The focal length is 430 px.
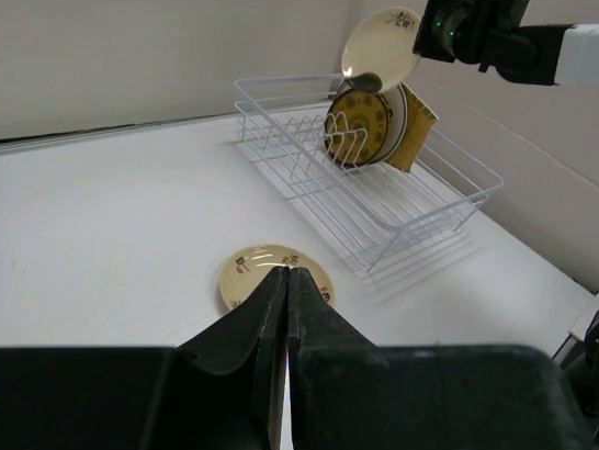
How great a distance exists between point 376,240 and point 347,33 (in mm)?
585

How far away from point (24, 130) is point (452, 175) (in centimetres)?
80.8

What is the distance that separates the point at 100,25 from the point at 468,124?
696 millimetres

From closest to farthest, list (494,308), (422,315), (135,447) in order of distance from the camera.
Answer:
(135,447)
(422,315)
(494,308)

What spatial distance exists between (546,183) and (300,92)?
1.898 ft

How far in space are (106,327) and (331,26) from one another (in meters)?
0.81

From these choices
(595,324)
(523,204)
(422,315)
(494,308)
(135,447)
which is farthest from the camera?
(523,204)

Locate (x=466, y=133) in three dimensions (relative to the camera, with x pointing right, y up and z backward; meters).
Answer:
(0.348, 0.190, -0.885)

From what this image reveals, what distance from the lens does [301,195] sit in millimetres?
744

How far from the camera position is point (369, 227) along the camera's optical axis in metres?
0.73

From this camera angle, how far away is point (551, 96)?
749mm

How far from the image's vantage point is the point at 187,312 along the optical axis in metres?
0.51

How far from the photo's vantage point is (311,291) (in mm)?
114

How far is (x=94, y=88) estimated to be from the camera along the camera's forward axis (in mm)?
711

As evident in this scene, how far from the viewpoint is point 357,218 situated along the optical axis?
0.74m

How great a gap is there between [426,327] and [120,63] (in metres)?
0.64

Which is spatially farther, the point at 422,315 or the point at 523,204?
the point at 523,204

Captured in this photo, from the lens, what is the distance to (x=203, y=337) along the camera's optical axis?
8.6cm

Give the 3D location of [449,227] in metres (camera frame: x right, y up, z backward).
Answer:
(0.277, -0.005, -0.790)

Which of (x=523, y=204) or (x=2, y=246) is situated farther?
(x=523, y=204)

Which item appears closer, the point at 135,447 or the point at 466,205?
the point at 135,447

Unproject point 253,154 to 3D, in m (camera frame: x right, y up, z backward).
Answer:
(-0.084, 0.132, -0.802)

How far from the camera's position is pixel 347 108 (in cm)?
81.2
